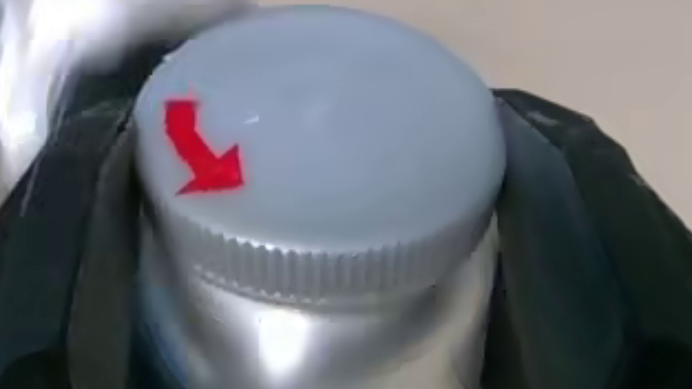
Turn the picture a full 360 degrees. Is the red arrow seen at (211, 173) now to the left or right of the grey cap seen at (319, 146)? left
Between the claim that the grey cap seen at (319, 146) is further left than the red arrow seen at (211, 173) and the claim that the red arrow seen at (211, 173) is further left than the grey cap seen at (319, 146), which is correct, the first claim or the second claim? the second claim
